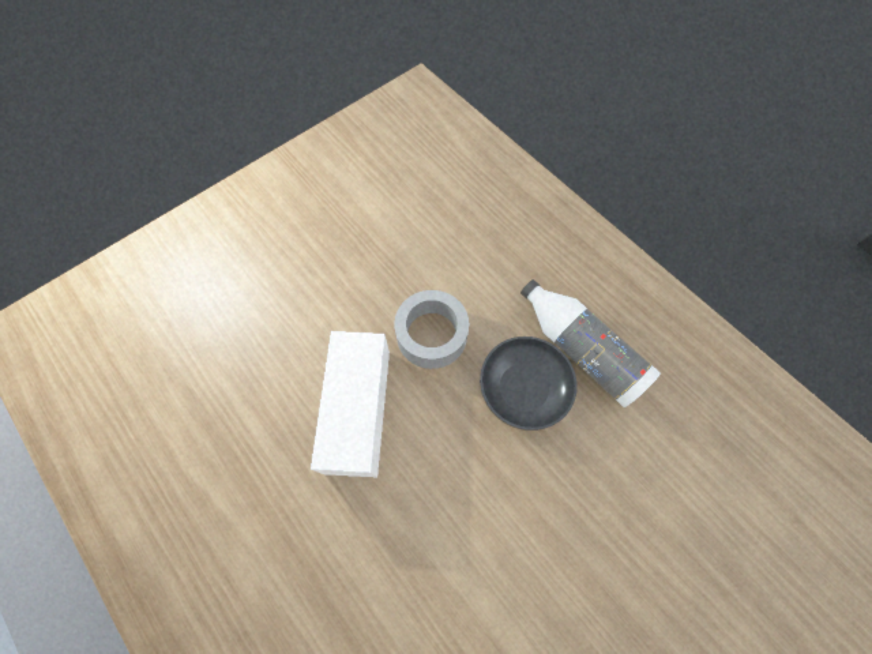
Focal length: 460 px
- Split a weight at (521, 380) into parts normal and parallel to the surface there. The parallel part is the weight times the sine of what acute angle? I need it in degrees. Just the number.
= 0
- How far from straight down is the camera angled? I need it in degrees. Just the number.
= 22
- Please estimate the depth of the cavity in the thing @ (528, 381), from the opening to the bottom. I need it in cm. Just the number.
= 3.3
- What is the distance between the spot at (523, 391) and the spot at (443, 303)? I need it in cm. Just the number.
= 17.8
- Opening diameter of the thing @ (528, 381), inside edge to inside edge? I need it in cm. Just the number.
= 13.1
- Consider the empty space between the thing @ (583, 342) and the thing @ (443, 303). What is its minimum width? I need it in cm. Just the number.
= 9.4
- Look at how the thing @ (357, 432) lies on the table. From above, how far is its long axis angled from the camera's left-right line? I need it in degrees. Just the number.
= 87
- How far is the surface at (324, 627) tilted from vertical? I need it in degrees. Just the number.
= 90
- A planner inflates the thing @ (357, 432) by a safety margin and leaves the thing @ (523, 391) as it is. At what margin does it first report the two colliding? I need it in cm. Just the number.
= 13.7
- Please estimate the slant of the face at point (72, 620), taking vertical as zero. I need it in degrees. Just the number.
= 0
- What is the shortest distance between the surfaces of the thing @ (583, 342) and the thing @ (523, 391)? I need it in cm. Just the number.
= 0.6
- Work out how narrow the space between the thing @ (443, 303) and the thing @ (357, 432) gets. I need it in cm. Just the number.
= 1.6
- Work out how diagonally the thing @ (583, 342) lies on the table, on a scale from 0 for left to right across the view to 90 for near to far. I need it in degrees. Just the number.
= 48
